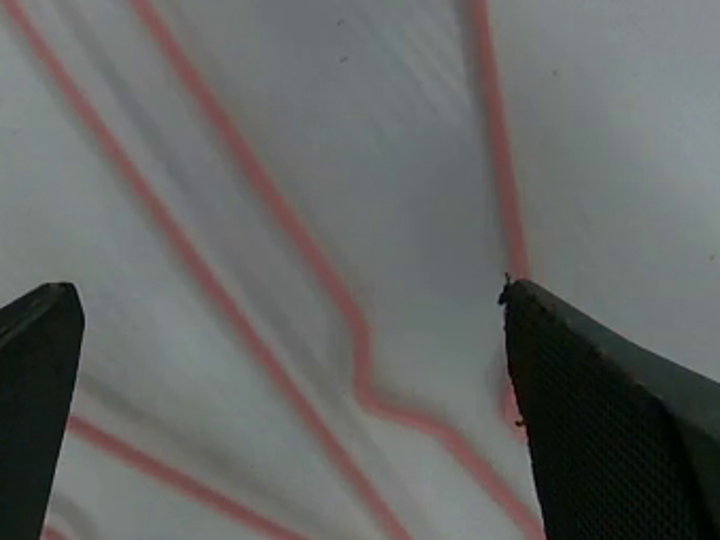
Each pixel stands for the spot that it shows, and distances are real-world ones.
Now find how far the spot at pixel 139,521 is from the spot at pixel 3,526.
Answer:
11.0 cm.
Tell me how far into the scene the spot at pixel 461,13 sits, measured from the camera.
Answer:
21.2 cm.
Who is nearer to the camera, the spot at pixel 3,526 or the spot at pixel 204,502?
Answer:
The spot at pixel 3,526.
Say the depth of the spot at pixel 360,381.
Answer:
21.9 cm.
